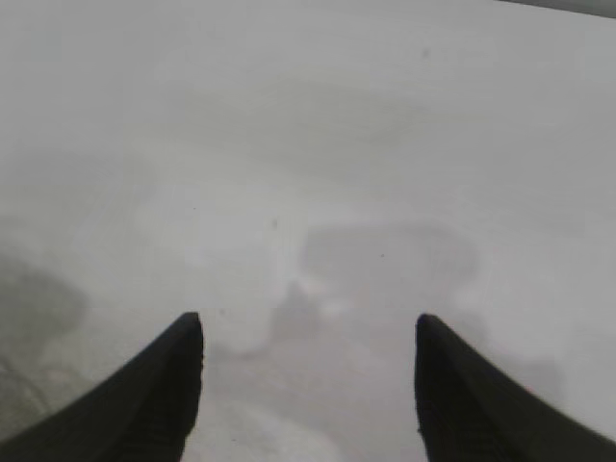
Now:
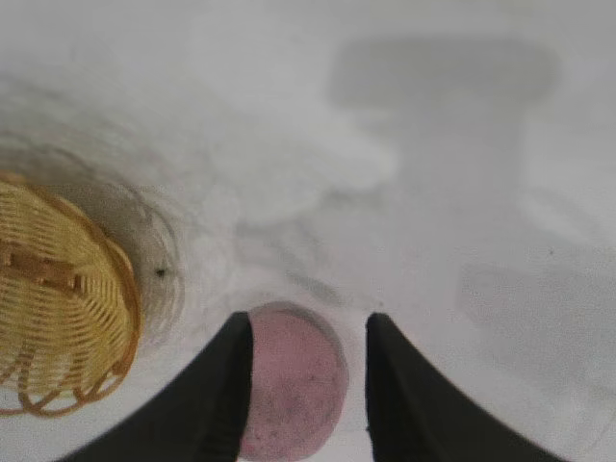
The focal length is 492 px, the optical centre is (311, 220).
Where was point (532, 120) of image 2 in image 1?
hidden
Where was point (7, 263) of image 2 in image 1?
out of view
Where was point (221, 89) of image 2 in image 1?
hidden
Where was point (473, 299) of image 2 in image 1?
out of view
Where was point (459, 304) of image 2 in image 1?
out of view
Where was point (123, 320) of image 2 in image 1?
out of view
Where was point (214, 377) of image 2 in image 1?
on the gripper
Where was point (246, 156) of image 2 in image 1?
hidden
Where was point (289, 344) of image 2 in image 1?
out of view
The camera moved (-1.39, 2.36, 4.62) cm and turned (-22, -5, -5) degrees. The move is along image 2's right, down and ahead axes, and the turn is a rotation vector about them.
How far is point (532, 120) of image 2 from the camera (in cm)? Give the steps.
Same point in image 1: hidden, so can't triangulate
Estimated depth ≈ 19.7 cm
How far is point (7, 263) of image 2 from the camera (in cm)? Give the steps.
Same point in image 1: out of view, so can't triangulate
Estimated depth ≈ 24.7 cm
